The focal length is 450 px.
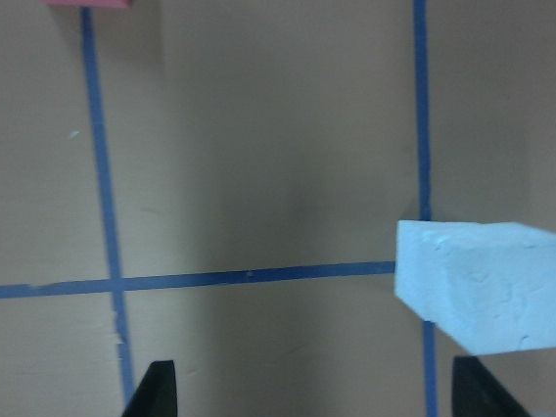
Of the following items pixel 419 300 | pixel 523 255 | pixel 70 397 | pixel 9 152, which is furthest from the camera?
pixel 70 397

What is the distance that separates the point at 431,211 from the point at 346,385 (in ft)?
0.500

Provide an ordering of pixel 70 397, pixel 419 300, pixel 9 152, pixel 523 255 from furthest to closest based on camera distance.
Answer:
pixel 70 397, pixel 9 152, pixel 419 300, pixel 523 255

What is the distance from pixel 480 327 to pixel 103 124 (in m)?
0.279

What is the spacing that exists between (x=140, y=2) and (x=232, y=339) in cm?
25.8

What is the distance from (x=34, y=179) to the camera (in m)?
0.330

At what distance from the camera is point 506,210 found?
1.165ft

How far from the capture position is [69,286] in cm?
34.0

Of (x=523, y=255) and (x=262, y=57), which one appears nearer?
(x=523, y=255)

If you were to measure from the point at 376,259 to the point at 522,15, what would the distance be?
8.43 inches

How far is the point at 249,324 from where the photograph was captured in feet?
1.154

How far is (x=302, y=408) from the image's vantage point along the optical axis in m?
0.362

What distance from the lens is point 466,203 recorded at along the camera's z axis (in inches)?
13.87

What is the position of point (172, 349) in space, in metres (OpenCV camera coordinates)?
(-0.081, 0.109, 0.350)

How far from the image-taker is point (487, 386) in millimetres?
123

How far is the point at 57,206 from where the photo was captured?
333mm

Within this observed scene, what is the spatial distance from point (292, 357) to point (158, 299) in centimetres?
11.4

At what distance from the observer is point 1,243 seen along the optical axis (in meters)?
0.334

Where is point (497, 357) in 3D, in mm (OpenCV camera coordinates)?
(178, 121, 368)

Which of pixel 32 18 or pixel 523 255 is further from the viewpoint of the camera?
pixel 32 18

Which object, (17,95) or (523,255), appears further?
(17,95)

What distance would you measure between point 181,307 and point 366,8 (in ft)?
0.862

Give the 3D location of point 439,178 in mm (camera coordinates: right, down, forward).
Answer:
(124, -23, 349)
